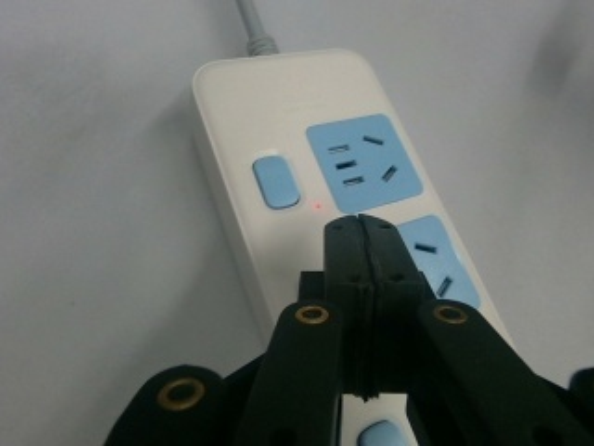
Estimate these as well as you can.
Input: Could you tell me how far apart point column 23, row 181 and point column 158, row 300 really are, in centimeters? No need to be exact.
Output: about 6 centimetres
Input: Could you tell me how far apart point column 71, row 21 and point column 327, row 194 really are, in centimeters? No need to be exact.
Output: about 13 centimetres
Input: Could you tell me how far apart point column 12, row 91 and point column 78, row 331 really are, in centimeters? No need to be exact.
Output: about 9 centimetres
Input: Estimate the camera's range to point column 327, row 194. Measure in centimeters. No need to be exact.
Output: about 13 centimetres
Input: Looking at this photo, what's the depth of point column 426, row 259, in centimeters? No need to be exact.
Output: about 13 centimetres
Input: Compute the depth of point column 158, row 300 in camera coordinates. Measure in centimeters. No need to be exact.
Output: about 13 centimetres
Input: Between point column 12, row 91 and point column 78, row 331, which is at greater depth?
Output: point column 12, row 91
